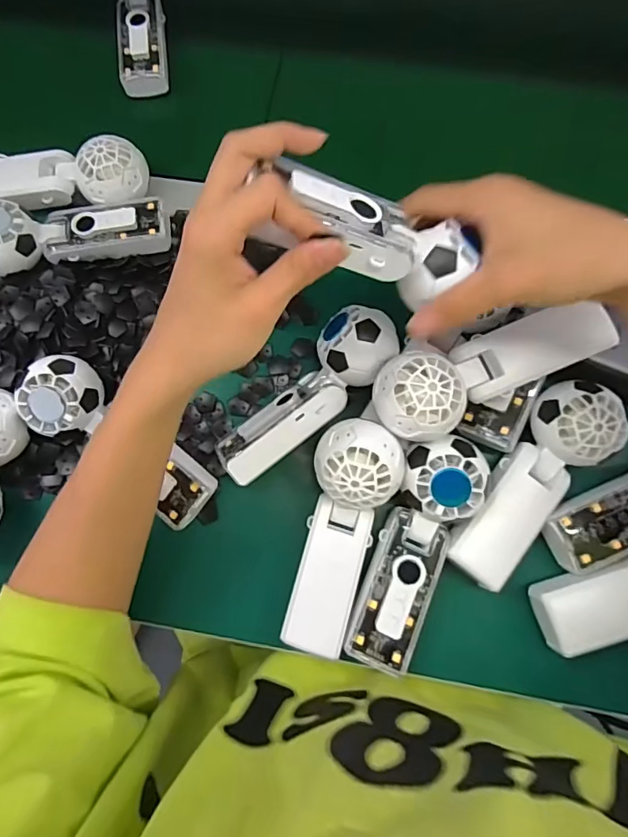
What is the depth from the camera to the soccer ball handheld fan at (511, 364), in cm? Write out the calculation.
Edge pixels: (379, 420), (601, 305)
Actual size parallel to the image plane ≈ 18.0 cm
Size in pixels = √((601 − 379)² + (420 − 305)²) = 250 px
Focal length ≈ 490 px
Depth = focal length × actual size ÷ size in pixels = 490 × 18.0 ÷ 250 = 35.3 cm
